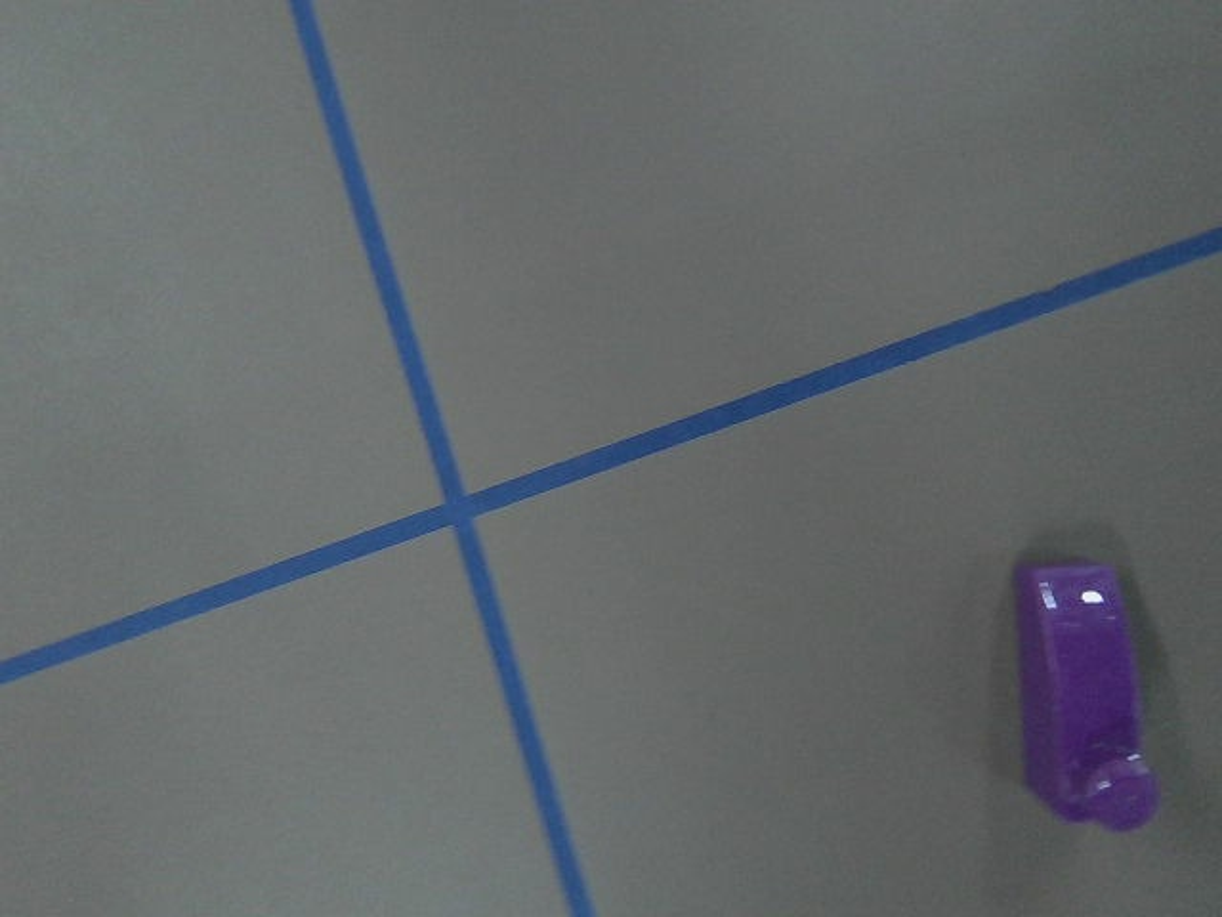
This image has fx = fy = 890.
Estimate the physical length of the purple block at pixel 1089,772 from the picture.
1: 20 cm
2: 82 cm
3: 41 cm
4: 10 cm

4

